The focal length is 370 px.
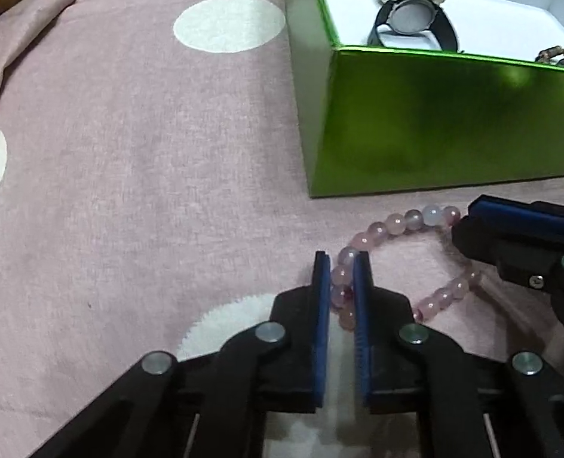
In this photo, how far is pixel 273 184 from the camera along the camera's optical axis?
0.499ft

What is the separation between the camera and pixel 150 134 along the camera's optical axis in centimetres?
16.3

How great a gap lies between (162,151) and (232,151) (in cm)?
3.3

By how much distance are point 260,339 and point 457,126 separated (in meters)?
0.093

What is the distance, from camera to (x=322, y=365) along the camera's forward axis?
0.261 ft

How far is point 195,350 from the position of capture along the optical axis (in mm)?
122

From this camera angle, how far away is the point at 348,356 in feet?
0.398

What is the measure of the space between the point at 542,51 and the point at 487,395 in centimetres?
25.6

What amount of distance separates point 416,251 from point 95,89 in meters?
0.183

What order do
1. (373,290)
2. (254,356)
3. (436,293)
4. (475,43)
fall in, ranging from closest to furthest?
(254,356)
(373,290)
(436,293)
(475,43)

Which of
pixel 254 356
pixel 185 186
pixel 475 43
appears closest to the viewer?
pixel 254 356

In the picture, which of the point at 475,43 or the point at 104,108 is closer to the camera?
the point at 104,108

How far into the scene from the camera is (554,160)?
13.8 cm

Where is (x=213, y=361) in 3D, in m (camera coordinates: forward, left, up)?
(0.083, 0.017, -0.032)

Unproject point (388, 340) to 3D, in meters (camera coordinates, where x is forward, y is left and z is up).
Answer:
(0.083, -0.024, -0.027)

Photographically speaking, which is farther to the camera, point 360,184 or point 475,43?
point 475,43

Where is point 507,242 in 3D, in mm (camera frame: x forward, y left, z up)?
(108, -76, -7)

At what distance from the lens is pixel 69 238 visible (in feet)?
0.451

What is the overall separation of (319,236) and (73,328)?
0.105m

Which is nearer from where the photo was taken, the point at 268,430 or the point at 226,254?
the point at 268,430

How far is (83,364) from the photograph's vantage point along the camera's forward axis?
116 mm

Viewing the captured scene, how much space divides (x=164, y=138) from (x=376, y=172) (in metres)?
0.097

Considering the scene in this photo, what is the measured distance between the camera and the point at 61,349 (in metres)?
0.117
